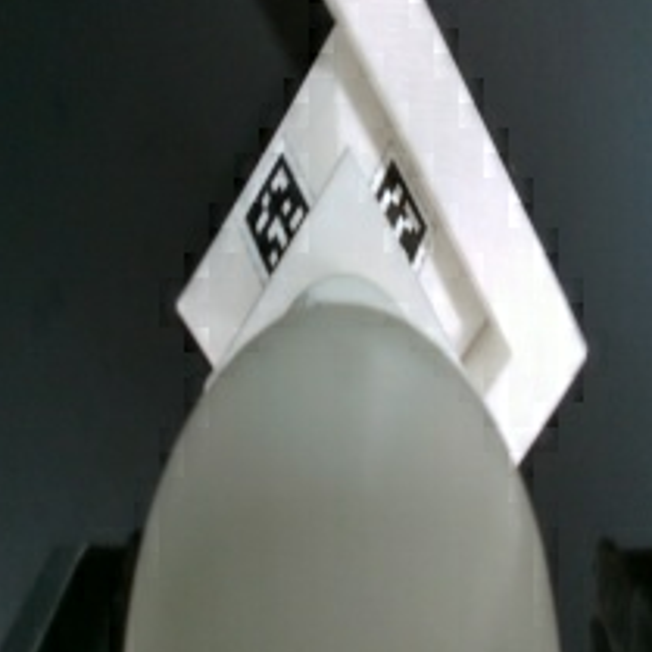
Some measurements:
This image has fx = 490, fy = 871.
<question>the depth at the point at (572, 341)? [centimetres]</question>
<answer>17.5</answer>
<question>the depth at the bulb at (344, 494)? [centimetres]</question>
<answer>7.2</answer>
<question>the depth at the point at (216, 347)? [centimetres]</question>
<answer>18.9</answer>
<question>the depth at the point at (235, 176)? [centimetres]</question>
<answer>19.3</answer>
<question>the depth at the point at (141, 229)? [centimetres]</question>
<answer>19.5</answer>
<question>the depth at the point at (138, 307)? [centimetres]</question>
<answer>20.0</answer>
